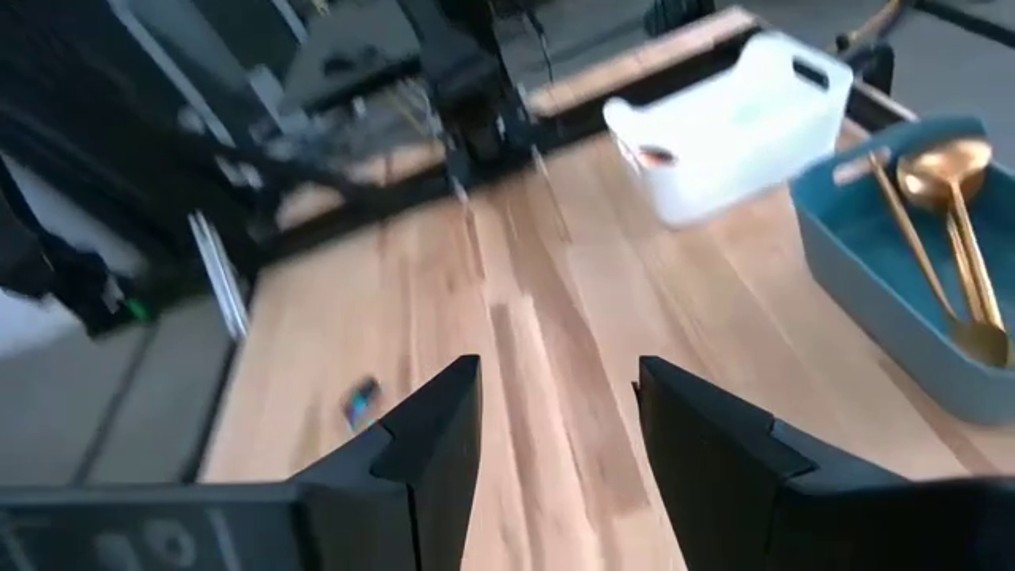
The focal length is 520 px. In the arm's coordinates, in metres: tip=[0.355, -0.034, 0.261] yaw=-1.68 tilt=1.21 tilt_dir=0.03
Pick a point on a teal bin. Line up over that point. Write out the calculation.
Teal bin: at (896, 308)
Going straight down, the gripper lands: below the image
Offset right in the image ≈ 0.156 m
Offset up in the image ≈ 0.144 m
Image right, in the arm's axes = (cos(yaw), sin(yaw)) = (cos(-1.68), sin(-1.68)) = (-0.109, -0.994)
Image up, in the arm's axes = (-sin(yaw), cos(yaw)) = (0.994, -0.109)
Move = offset right × image right + offset up × image up = 0.156 × (-0.109, -0.994) + 0.144 × (0.994, -0.109) = (0.126, -0.171) m
Goal = tip + move = (0.355, -0.034) + (0.126, -0.171) = (0.481, -0.205) m
Distance to move = √(0.126² + (-0.171)²) = 0.212 m
Lined up before the move (within 0.02 m)? 0.212 ≥ 0.02, so no
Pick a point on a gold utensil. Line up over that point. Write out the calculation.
Gold utensil: at (980, 340)
Going straight down, the gripper lands: below the image
Offset right in the image ≈ 0.205 m
Offset up in the image ≈ 0.139 m
Image right, in the arm's axes = (cos(yaw), sin(yaw)) = (cos(-1.68), sin(-1.68)) = (-0.109, -0.994)
Image up, in the arm's axes = (-sin(yaw), cos(yaw)) = (0.994, -0.109)
Move = offset right × image right + offset up × image up = 0.205 × (-0.109, -0.994) + 0.139 × (0.994, -0.109) = (0.116, -0.219) m
Goal = tip + move = (0.355, -0.034) + (0.116, -0.219) = (0.471, -0.253) m
Distance to move = √(0.116² + (-0.219)²) = 0.248 m
Lined up before the move (within 0.02 m)? 0.248 ≥ 0.02, so no
